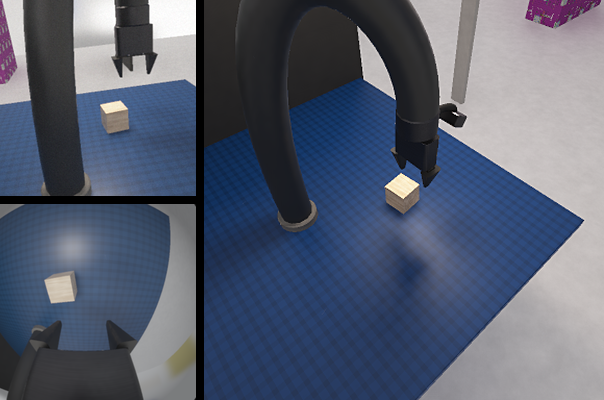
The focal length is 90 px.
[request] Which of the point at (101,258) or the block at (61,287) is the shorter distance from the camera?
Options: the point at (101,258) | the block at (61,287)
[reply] the block at (61,287)
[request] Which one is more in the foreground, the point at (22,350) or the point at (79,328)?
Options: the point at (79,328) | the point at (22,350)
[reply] the point at (79,328)
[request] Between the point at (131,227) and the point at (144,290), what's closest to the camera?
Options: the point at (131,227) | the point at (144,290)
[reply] the point at (131,227)
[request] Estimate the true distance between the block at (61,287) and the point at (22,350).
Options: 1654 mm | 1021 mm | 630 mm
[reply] 630 mm
